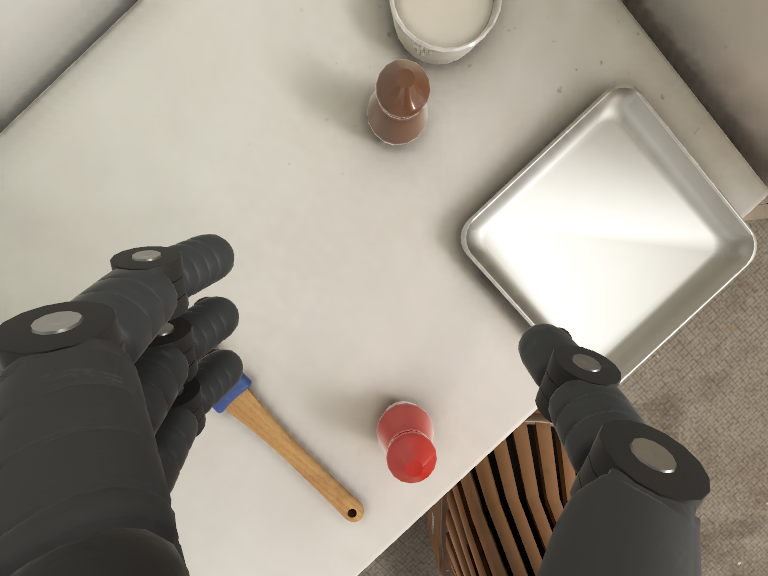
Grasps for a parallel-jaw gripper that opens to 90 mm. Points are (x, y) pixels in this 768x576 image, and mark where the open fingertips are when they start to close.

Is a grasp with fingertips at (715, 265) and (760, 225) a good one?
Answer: No

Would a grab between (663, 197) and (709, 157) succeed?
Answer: Yes

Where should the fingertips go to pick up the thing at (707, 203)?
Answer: [[511, 328], [540, 301]]

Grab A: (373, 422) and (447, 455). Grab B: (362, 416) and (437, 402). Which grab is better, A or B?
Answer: A

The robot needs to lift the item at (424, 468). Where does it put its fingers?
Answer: [[370, 449], [444, 430]]

